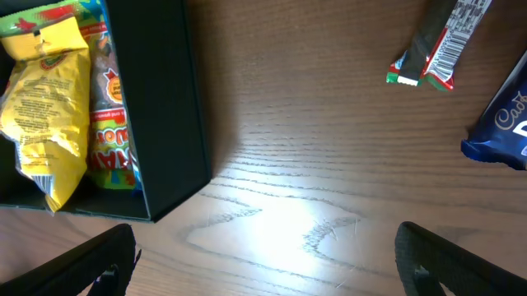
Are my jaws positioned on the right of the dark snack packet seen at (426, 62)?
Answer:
no
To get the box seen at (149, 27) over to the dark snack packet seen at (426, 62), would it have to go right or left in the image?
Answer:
right
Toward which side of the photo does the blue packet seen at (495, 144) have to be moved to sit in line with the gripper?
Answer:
left
